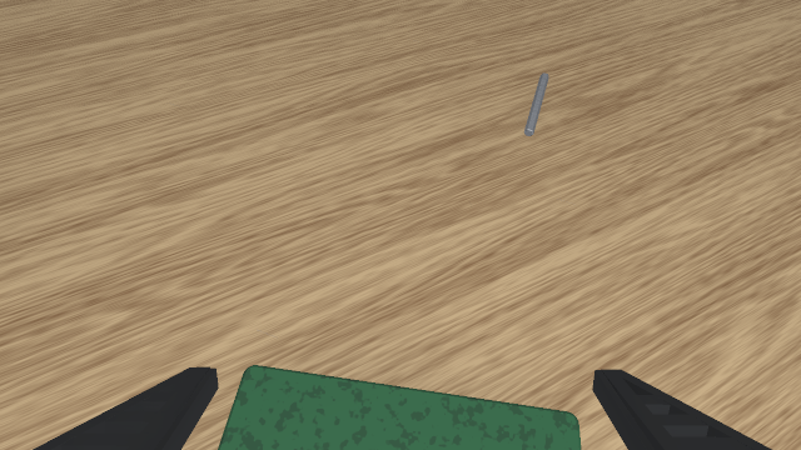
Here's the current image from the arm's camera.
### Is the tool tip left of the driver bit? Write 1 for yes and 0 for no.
1

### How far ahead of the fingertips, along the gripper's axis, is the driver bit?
About 20.5cm.

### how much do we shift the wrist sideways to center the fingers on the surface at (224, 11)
Left: 13.0cm.

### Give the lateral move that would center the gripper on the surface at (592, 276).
Right: 8.8cm.

